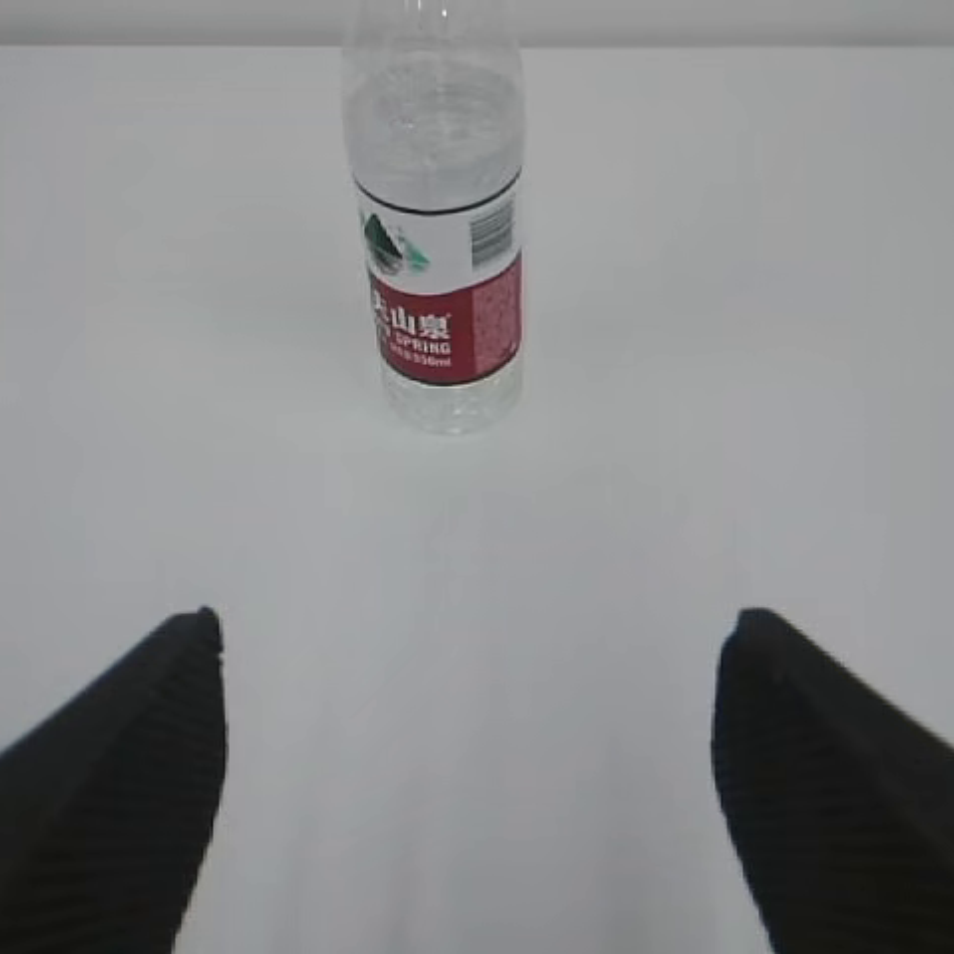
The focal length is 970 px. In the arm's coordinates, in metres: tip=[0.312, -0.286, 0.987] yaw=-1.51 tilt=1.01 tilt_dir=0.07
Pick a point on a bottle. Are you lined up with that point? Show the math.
Bottle: at (437, 218)
Spot straight below the gripper: (464, 912)
Error right in the image ~ -0.007 m
Error up in the image ~ 0.206 m
Image right, in the arm's axes = (cos(yaw), sin(yaw)) = (cos(-1.51), sin(-1.51)) = (0.061, -0.998)
Image up, in the arm's axes = (-sin(yaw), cos(yaw)) = (0.998, 0.061)
Move = error right * image right + error up * image up = -0.007 * (0.061, -0.998) + 0.206 * (0.998, 0.061) = (0.205, 0.020) m
Goal = tip + move = (0.312, -0.286) + (0.205, 0.020) = (0.517, -0.266) m
Distance to move = sqrt(0.205**2 + 0.020**2) = 0.206 m
Lined up (within 0.02 m)? 0.206 >= 0.02, so no
